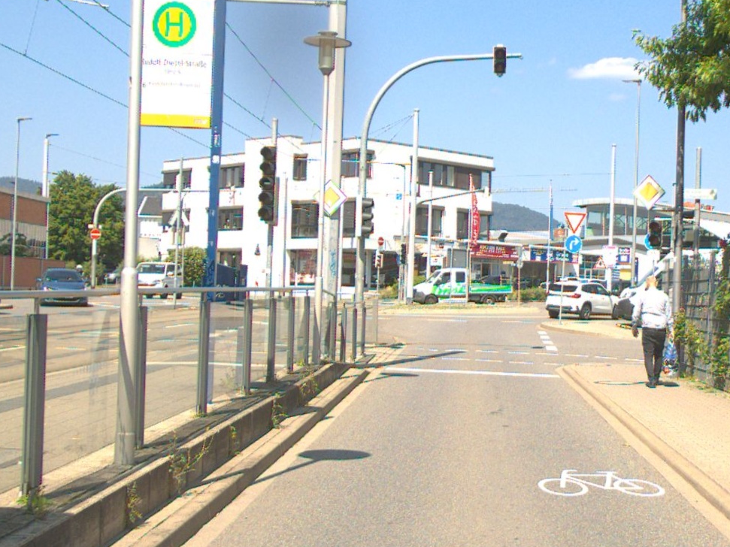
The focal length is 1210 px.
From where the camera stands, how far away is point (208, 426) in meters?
9.76

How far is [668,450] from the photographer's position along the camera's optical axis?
1102 centimetres

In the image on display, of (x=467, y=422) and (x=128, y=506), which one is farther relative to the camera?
(x=467, y=422)

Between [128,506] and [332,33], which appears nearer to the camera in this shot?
[128,506]

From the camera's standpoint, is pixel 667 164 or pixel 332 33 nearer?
pixel 332 33

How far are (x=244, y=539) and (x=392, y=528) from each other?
36.9 inches

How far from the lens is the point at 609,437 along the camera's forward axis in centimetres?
1249

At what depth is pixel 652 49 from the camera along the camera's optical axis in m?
18.9

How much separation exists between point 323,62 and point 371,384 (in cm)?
456

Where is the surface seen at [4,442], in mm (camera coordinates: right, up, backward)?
(-2416, -1092, -8532)

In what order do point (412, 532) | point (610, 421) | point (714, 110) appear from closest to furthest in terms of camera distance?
1. point (412, 532)
2. point (610, 421)
3. point (714, 110)

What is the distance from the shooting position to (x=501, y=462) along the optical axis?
1068 centimetres

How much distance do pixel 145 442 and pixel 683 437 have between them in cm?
569

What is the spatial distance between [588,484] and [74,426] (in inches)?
155

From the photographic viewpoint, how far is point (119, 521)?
700 centimetres

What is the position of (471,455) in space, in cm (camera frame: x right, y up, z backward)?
(98, -159, -1108)

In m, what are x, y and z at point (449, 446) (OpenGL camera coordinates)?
(0.81, -1.60, -11.69)

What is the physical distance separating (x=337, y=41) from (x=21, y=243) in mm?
62533

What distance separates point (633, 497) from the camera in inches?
348

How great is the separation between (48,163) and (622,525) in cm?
7905

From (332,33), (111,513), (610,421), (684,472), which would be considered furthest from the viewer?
(332,33)

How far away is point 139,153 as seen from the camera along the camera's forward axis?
7.89 metres

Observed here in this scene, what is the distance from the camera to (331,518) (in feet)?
26.6
